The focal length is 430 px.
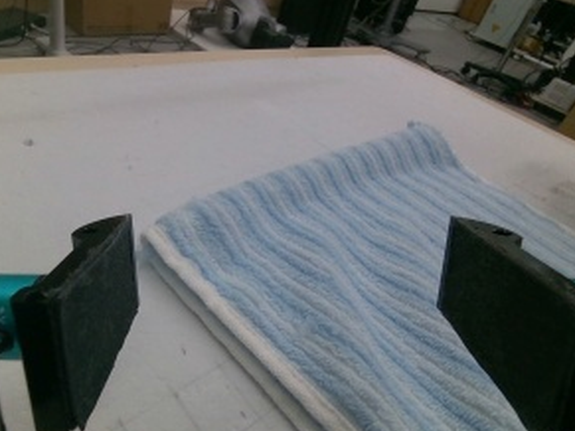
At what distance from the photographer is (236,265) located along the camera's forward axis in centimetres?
20.2

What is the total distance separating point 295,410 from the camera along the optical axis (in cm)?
15.3

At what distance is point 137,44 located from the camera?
7.078ft

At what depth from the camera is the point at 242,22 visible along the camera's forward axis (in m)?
2.367

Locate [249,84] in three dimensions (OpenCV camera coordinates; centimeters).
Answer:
(-3.5, -12.0, 39.3)

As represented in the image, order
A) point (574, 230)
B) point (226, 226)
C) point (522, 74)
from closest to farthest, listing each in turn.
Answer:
1. point (226, 226)
2. point (574, 230)
3. point (522, 74)

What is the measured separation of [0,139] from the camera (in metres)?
0.226

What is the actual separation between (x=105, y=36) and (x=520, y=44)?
332.8 centimetres

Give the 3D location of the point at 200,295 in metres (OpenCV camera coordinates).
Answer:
(-0.037, 0.034, 0.180)

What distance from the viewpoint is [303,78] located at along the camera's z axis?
448 millimetres

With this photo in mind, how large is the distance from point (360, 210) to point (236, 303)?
0.120 m

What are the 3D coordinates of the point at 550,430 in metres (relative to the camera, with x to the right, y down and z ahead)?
(0.041, 0.034, 0.071)

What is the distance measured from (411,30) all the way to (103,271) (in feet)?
14.729

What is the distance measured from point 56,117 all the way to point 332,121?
0.220 meters

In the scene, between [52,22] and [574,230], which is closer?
[574,230]

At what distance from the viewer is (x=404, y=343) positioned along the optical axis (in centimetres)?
19.6

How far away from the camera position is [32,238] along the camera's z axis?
0.177 m

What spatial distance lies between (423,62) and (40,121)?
3.458m

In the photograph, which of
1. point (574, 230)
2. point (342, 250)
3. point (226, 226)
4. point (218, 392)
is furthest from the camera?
point (574, 230)

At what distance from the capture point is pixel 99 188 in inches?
8.51

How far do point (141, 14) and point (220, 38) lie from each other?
0.459 meters

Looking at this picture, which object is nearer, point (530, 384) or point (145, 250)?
point (530, 384)

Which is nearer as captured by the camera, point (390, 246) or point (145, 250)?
point (145, 250)
